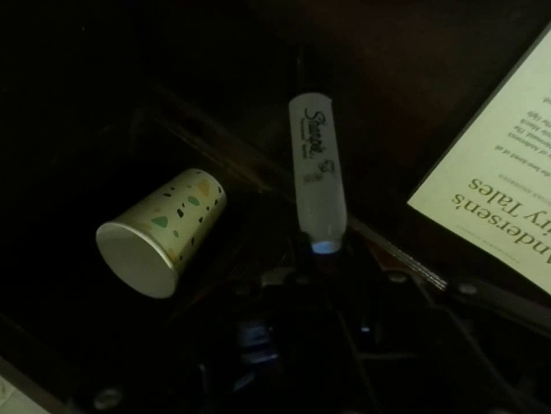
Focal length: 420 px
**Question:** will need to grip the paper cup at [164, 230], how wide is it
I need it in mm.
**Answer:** About 69 mm.

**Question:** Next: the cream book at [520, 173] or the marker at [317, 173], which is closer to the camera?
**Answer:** The marker.

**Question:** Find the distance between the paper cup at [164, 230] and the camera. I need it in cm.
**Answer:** About 35 cm.

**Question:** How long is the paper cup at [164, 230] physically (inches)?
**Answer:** About 5 in.

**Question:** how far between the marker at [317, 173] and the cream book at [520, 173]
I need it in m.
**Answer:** About 0.17 m.

